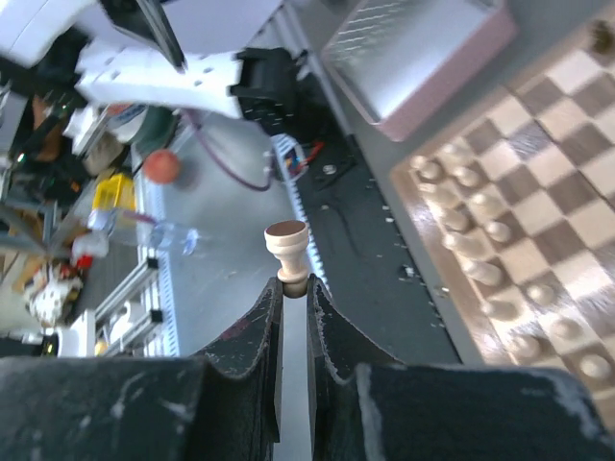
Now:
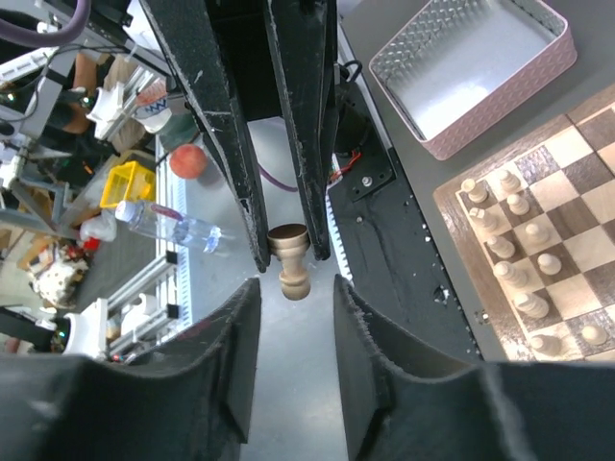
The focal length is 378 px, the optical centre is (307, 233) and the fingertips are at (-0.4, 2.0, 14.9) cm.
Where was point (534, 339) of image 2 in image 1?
[489, 306]
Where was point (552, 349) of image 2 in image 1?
[505, 313]
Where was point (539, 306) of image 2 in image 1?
[491, 274]
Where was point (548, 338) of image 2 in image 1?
[501, 303]
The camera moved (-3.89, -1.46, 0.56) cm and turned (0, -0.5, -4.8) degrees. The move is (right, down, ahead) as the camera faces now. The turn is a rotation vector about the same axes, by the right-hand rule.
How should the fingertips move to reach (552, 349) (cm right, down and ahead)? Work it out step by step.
Match in image 1: (505, 313)
Lens distortion: small
With the camera's turn undone = (505, 313) rotated by (0, 0.5, 4.8) degrees = (502, 330)
Disparity in x = 502 − 552 = -50 px
Pixels from centre = 502 − 307 = 195 px
Depth = (focal length × move right − pixels from centre × move ahead) ÷ disparity = (378 × (-3.89) − 195 × 0.56) ÷ (-50) = (-1470.42 − 109.2) ÷ (-50) = -1579.62 ÷ (-50) = 31.6 cm
Right of the camera ≈ 20.8 cm
Down from the camera ≈ 9.8 cm
From the fingertips = (right, down, depth) − fingertips = (20.8, 9.8, 31.6) − (-0.4, 2.0, 14.9) = (21.2, 7.8, 16.7) cm
If I closed now, would that point be between the fingertips? no
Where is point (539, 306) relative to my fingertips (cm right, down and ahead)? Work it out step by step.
Match in image 1: (491, 274)
Lens distortion: small
With the camera's turn undone = (491, 274) rotated by (0, 0.5, 4.8) degrees = (491, 290)
Disparity in x = 491 − 539 = -48 px
Pixels from centre = 491 − 307 = 184 px
Depth = (focal length × move right − pixels from centre × move ahead) ÷ disparity = (378 × (-3.89) − 184 × 0.56) ÷ (-48) = (-1470.42 − 103.04) ÷ (-48) = -1573.46 ÷ (-48) = 32.8 cm
Right of the camera ≈ 20.5 cm
Down from the camera ≈ 6.4 cm
From the fingertips = (right, down, depth) − fingertips = (20.5, 6.4, 32.8) − (-0.4, 2.0, 14.9) = (20.9, 4.4, 17.9) cm
If I closed now, would that point be between the fingertips? no
